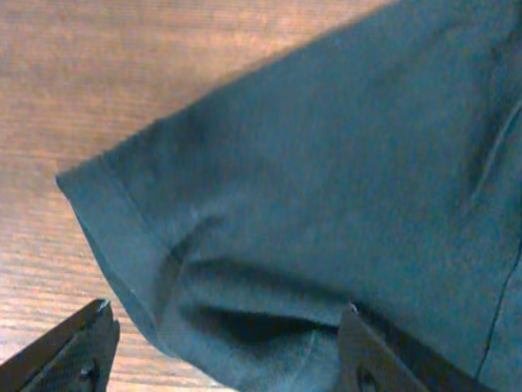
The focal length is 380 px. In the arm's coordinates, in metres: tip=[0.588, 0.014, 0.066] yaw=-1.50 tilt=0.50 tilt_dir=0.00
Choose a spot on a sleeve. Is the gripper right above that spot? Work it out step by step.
Sleeve: at (324, 183)
Where the gripper would land: (220, 275)
Gap right in the picture: about 0.045 m
Gap up in the picture: about 0.039 m
Picture right, in the arm's axes = (cos(yaw), sin(yaw)) = (cos(-1.50), sin(-1.50)) = (0.071, -0.997)
Picture up, in the arm's axes = (-sin(yaw), cos(yaw)) = (0.997, 0.071)
Move = gap right * picture right + gap up * picture up = 0.045 * (0.071, -0.997) + 0.039 * (0.997, 0.071) = (0.042, -0.042) m
Target = tip + move = (0.588, 0.014) + (0.042, -0.042) = (0.630, -0.028) m
Distance to move = sqrt(0.042^2 + (-0.042)^2) = 0.059 m
Lined up (within 0.02 m)? 0.059 >= 0.02, so no
